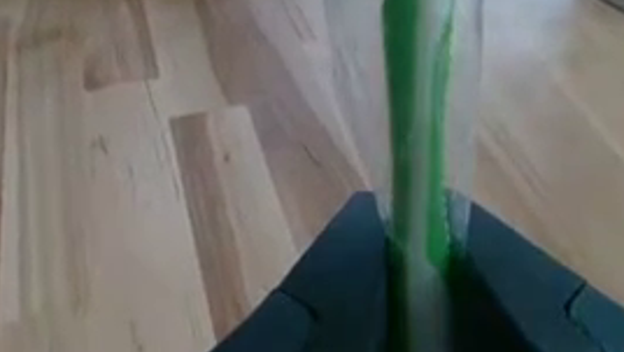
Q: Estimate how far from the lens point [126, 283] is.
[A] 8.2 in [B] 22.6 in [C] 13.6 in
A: C
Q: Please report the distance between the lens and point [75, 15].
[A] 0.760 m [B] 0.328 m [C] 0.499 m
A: C
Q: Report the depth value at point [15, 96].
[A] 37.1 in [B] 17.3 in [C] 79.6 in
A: B
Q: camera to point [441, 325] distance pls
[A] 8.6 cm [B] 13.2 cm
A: A
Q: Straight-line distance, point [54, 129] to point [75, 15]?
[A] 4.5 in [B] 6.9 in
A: A
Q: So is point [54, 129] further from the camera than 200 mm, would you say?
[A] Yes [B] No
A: A
